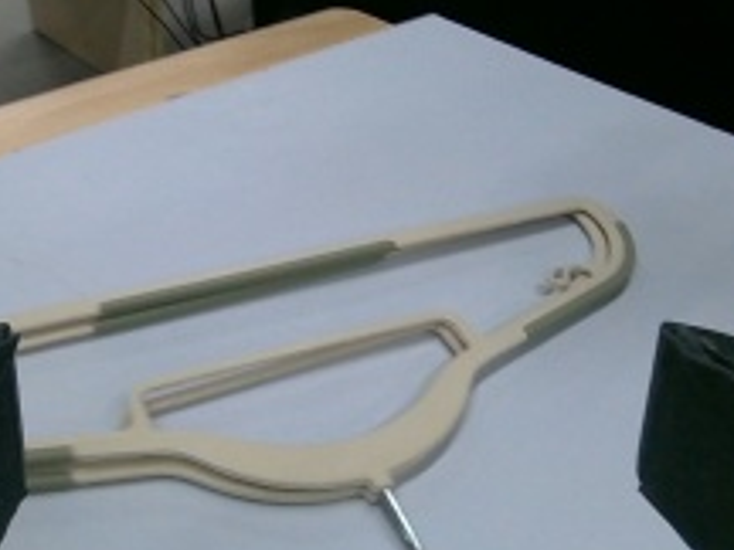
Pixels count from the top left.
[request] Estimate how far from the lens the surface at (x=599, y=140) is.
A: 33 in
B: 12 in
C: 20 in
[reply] C
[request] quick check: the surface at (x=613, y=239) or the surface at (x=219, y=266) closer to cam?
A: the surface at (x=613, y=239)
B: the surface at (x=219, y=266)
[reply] B
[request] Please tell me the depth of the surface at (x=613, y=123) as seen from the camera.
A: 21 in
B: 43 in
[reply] A
